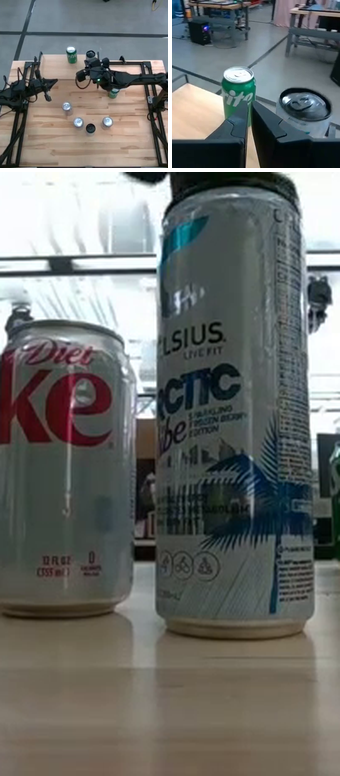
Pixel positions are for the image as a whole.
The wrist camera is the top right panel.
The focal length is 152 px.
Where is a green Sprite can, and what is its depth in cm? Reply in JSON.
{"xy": [239, 93], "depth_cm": 26.1}
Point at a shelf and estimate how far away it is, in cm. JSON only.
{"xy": [178, 116], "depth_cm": 35.9}
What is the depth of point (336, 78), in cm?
205.1
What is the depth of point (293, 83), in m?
2.119
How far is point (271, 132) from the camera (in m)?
0.063
